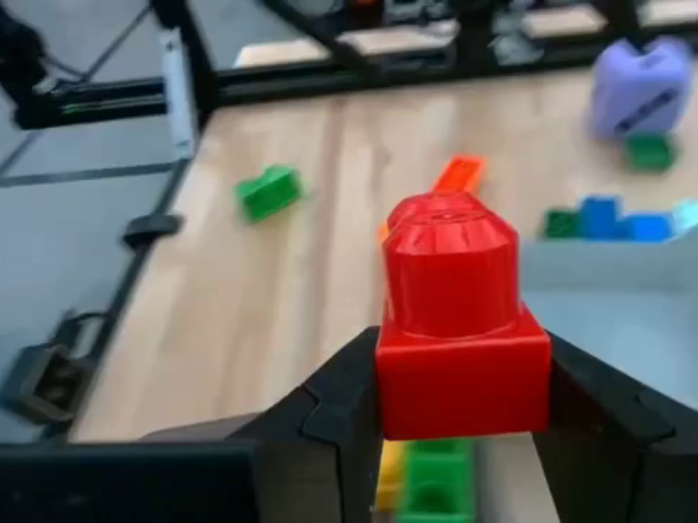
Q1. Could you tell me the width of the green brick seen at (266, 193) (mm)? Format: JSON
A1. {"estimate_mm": 36}

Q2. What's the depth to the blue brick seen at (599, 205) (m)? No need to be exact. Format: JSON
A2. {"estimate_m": 0.41}

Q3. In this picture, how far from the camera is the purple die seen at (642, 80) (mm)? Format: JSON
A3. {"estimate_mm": 452}

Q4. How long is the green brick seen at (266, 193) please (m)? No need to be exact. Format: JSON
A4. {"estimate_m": 0.06}

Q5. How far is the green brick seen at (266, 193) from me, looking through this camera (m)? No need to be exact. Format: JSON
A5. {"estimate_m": 0.47}

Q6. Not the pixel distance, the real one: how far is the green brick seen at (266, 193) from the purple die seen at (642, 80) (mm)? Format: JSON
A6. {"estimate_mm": 385}

